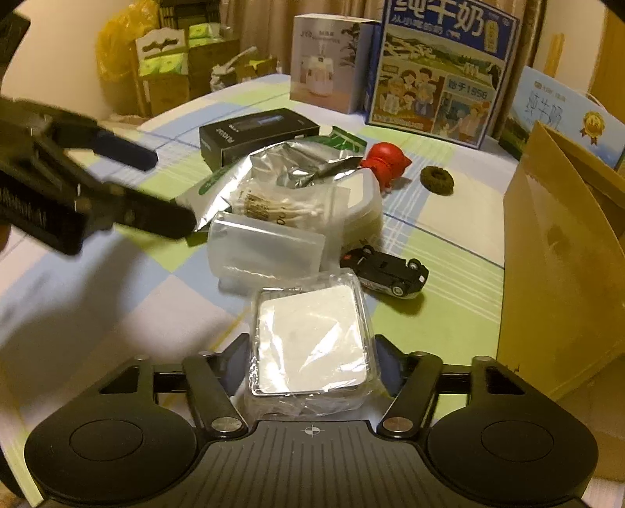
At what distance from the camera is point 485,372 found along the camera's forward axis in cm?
7.3

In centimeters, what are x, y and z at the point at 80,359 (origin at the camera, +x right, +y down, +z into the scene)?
(-15.9, 6.1, 14.8)

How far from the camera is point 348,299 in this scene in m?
0.14

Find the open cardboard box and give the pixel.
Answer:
(566, 250)

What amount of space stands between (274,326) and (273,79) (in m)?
0.70

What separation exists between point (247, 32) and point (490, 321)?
192.2cm

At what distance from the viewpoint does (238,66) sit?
947 mm

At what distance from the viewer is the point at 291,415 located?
0.387 feet

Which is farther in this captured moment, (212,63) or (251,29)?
(251,29)

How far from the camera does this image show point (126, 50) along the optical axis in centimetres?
91.5

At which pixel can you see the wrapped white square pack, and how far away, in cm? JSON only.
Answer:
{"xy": [310, 343], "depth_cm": 13.0}

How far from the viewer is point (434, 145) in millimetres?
419

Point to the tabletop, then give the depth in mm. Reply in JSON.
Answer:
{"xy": [98, 313], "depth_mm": 175}

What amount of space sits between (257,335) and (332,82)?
18.66 inches

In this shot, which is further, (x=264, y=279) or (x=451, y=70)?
(x=451, y=70)

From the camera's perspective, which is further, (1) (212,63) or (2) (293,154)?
(1) (212,63)

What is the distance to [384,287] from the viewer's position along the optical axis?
0.645 ft

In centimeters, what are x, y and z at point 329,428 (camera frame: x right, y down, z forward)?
(0.4, 3.4, 5.7)

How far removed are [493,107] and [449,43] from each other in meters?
0.14

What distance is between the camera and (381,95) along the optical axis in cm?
39.9
